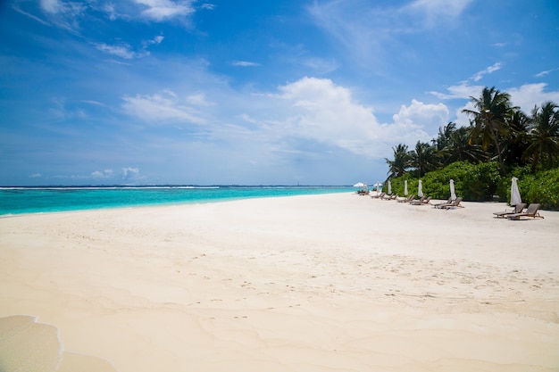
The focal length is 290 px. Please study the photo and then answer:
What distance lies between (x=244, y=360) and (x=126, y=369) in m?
0.96

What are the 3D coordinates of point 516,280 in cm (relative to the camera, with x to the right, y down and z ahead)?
(375, 150, 459)

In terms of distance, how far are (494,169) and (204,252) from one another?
26550mm

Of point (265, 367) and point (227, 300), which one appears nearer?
point (265, 367)

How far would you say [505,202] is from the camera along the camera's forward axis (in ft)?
73.2

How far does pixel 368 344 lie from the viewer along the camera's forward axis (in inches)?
107

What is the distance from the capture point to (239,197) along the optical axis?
4584cm

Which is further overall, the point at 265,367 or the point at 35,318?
the point at 35,318

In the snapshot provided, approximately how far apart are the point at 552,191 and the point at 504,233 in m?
9.53

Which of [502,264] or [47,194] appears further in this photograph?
[47,194]

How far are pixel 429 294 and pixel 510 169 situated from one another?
97.7ft

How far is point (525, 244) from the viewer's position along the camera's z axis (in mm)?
7488

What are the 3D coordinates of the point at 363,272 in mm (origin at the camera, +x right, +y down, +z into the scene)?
(1489, 1529, 5117)

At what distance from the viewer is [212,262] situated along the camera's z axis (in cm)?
581

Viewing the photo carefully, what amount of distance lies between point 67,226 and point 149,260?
324 inches

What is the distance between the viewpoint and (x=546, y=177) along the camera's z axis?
1719 centimetres

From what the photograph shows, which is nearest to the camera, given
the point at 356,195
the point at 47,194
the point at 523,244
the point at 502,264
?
the point at 502,264

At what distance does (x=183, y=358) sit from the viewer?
8.29 feet

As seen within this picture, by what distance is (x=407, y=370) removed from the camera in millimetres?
2355

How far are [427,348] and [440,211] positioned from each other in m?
16.0

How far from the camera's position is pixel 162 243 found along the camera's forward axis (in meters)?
7.98

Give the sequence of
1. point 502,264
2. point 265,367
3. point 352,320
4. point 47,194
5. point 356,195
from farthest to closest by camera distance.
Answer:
point 47,194, point 356,195, point 502,264, point 352,320, point 265,367

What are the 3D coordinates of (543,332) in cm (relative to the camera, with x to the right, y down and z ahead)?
(264, 147, 290)
